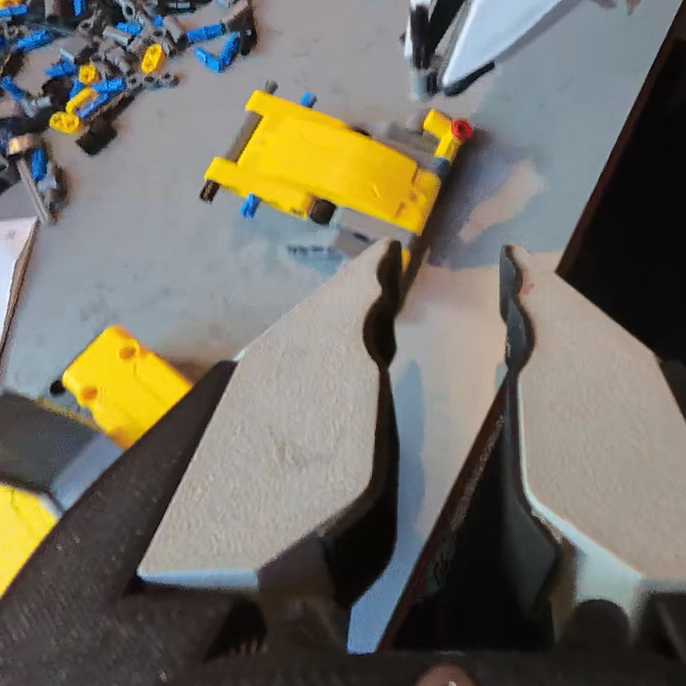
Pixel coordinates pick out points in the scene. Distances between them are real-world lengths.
Query: Measure the spot at <526, 151> to the spot at <145, 374>, straight line.
Result: approximately 6.3 in
Query: what depth is the spot at <330, 598> at
Result: approximately 3.0 in
Query: Does the camera see the spot at <106, 396> at a greater distance than the spot at <310, 389>? Answer yes or no.
Result: yes
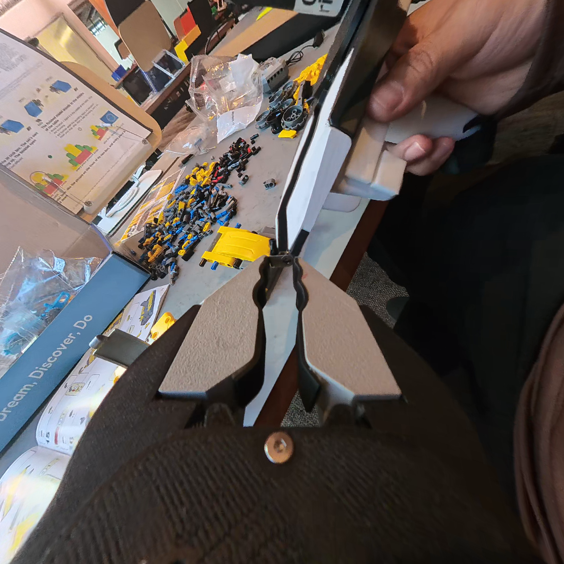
Query: Measure the spot at <37, 194> to the spot at <400, 409>, straight line.
Result: approximately 24.9 in
Query: what depth is the spot at <37, 194> at
Result: approximately 17.0 in
Query: Does the camera see the spot at <439, 386> at a greater distance than the spot at <199, 126>? Answer yes or no.
Result: no
